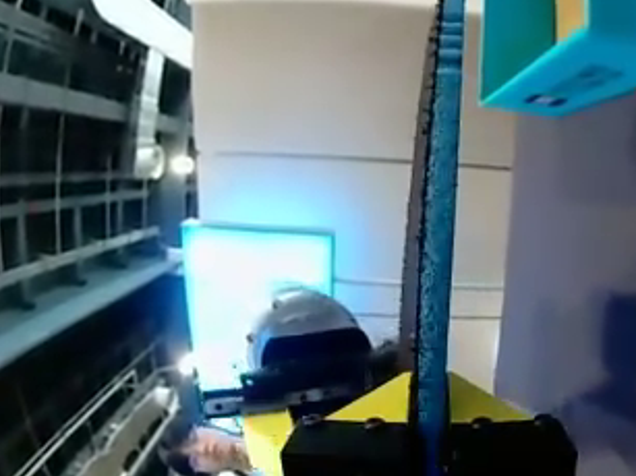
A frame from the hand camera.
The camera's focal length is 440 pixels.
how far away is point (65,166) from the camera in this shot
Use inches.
roughly 241.3 in
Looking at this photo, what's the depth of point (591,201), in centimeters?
roughly 51.5 cm
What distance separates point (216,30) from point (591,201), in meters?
roughly 1.593 m
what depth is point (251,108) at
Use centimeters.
roughly 183.3 cm
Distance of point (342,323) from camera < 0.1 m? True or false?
false
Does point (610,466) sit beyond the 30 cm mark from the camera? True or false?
true
